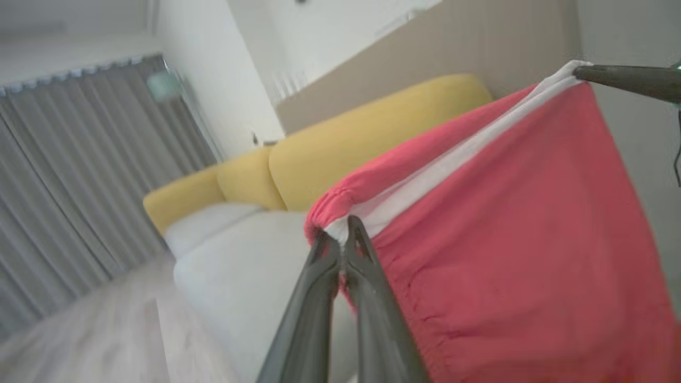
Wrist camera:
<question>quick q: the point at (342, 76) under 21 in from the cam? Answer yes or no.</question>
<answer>No</answer>
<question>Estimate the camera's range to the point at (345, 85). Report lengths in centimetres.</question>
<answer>Around 121.0 cm</answer>
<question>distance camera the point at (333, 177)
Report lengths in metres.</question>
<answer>Around 1.062 m</answer>
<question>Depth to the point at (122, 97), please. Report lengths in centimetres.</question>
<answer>Around 269.0 cm</answer>
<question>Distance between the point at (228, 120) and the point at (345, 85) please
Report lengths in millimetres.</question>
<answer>Around 1592 mm</answer>
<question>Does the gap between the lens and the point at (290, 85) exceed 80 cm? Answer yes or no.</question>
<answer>Yes</answer>
